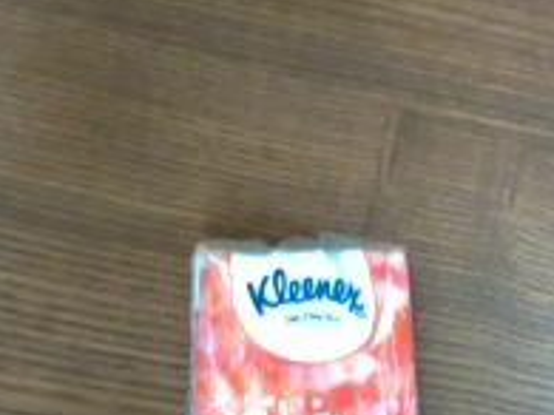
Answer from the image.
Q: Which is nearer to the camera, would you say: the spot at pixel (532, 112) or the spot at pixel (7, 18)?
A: Pretty sure it's the spot at pixel (7, 18).
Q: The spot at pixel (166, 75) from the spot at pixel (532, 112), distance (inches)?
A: 4.1 inches
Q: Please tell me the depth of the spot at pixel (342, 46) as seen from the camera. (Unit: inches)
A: Its depth is about 9.7 inches.
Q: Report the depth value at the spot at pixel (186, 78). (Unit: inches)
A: The depth is 9.3 inches.
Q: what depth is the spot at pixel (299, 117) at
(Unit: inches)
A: About 9.6 inches from the camera.
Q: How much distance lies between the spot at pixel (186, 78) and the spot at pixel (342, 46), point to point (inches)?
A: My estimate is 1.7 inches.
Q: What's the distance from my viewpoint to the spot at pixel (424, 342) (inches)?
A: Roughly 9.9 inches.
